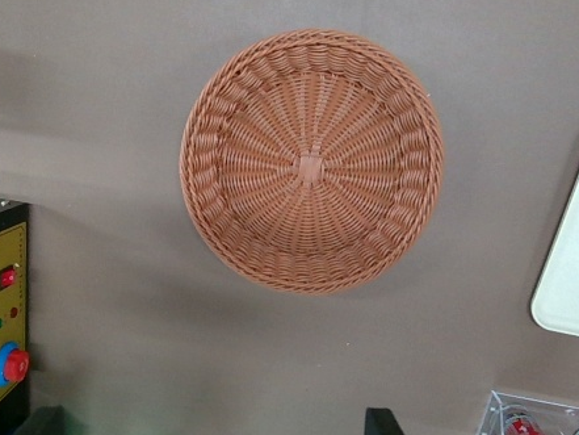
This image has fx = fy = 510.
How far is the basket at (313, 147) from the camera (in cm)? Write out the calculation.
Real size ~ 28.9 cm
Edges: (293, 290), (330, 30)
Apparent size = sqrt((330 - 293)**2 + (290 - 30)**2) = 263 px
Distance from the camera = focal length * real size / apparent size = 510 * 28.9 / 263 = 56.0 cm
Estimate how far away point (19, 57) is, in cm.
61.8
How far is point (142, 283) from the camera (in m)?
0.686
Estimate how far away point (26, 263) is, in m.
0.691
